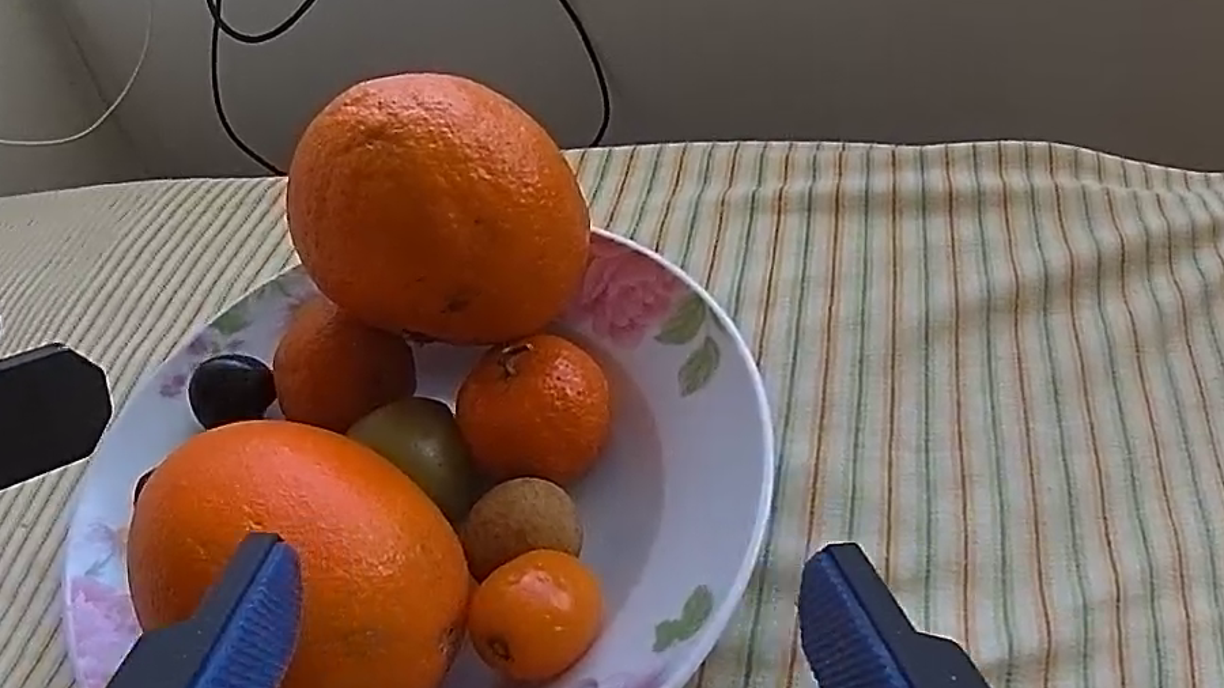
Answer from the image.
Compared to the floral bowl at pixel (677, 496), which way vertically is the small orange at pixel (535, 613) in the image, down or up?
down
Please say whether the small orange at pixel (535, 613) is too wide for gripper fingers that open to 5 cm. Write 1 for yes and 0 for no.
0
